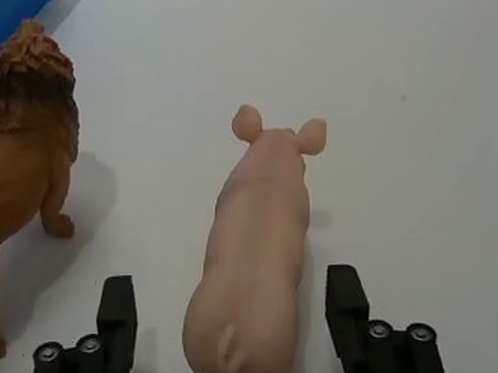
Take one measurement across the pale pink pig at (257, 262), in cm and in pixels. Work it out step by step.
True size ≈ 2.7 cm
Endpoints: (205, 255), (302, 269)
Size in pixels = √((302 - 205)² + (269 - 255)²) = 98 px
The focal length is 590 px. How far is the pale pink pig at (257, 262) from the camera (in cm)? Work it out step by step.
Depth = focal length × true size / size in pixels = 590 × 2.7 / 98 = 16.3 cm
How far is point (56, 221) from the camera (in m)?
0.203
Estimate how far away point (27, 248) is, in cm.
21.0
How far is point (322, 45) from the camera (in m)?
0.290
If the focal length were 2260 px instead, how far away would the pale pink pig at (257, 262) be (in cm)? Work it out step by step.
Depth = focal length × true size / size in pixels = 2260 × 2.7 / 98 = 62.3 cm
